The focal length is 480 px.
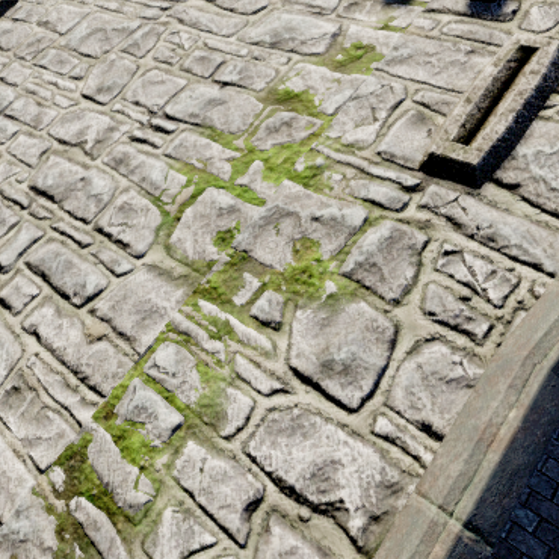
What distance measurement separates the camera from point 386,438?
287cm

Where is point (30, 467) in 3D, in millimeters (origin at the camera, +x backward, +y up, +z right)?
(-3795, -1400, -1821)

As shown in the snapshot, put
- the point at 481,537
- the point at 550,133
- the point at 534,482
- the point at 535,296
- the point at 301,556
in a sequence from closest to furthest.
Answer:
the point at 481,537 < the point at 301,556 < the point at 535,296 < the point at 550,133 < the point at 534,482

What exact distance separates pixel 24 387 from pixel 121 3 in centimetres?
566

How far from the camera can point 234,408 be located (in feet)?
11.0

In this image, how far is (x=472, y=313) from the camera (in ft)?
9.95

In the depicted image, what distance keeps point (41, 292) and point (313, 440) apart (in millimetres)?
3067

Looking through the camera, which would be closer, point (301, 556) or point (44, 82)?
point (301, 556)

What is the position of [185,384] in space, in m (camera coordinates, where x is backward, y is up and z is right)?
(-3.60, -0.76, -0.67)

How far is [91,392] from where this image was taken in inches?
155

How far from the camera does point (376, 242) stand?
357cm

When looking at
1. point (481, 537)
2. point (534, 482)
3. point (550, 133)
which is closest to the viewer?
point (481, 537)

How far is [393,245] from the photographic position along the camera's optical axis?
3.50m

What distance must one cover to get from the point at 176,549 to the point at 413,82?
407 cm

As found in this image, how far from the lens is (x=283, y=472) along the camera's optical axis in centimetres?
301

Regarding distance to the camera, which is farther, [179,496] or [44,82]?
[44,82]

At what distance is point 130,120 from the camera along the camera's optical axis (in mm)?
5618

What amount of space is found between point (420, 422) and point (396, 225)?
1466 millimetres

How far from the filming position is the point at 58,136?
5.98m

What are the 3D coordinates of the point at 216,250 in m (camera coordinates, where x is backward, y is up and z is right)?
(-4.18, 0.25, -0.51)

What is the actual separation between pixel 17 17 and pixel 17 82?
1972mm

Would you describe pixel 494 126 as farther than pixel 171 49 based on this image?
No

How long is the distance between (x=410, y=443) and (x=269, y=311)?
139 centimetres
